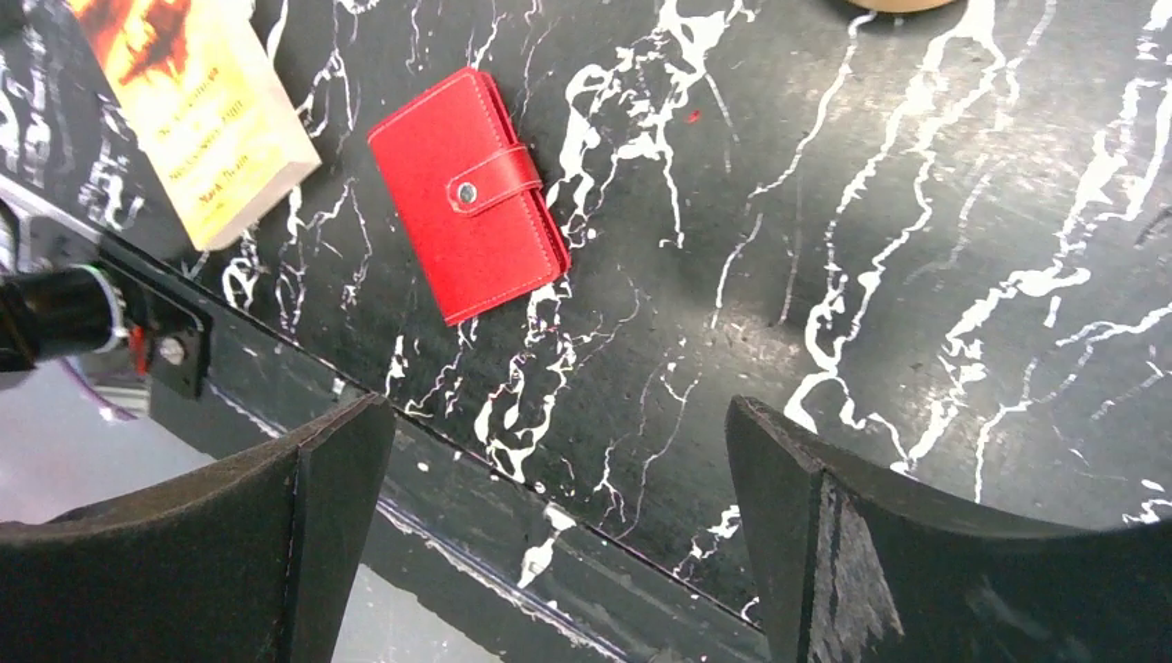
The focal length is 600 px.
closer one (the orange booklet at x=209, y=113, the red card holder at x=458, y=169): The red card holder.
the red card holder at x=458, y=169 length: 10.4 centimetres.
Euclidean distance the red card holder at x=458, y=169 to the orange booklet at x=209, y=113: 17.2 centimetres.
